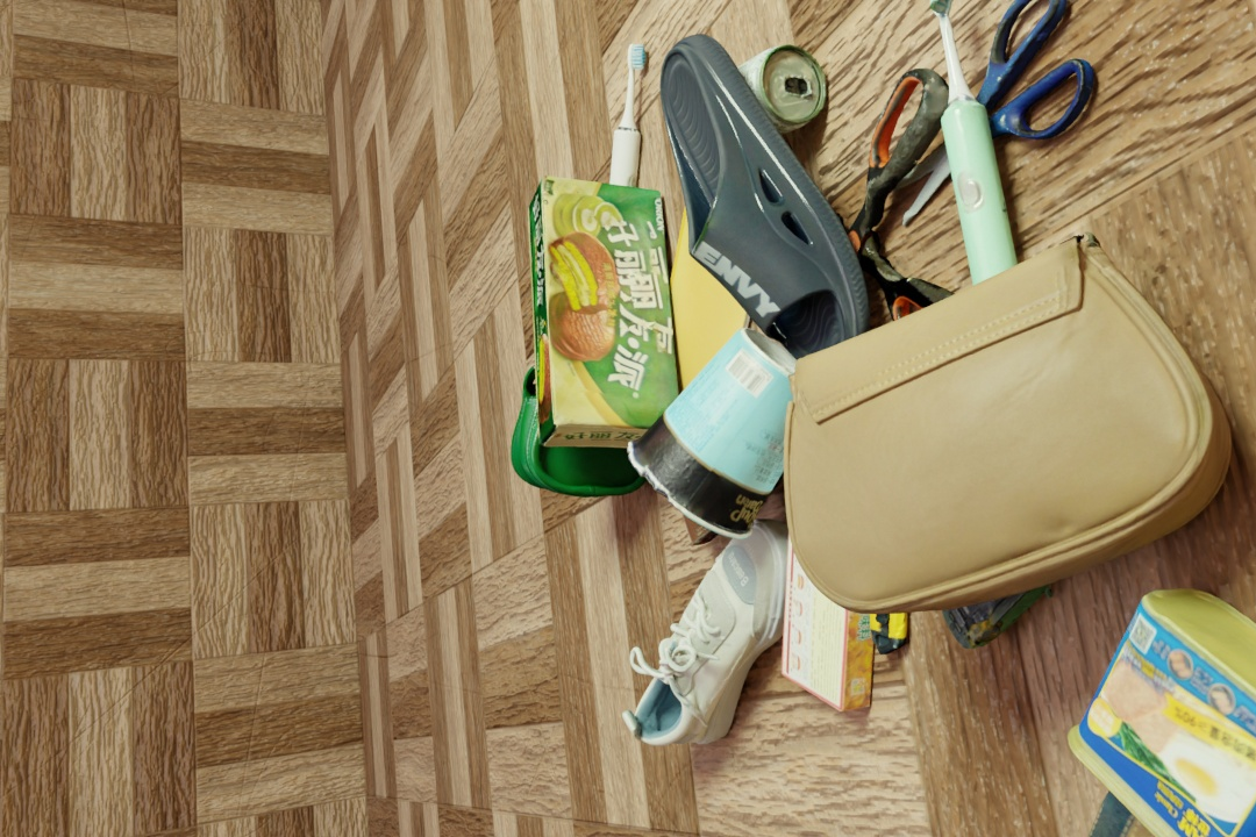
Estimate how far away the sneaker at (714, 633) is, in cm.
83.6
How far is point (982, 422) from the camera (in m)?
0.467
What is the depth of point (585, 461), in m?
0.965
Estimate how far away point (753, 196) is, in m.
0.691
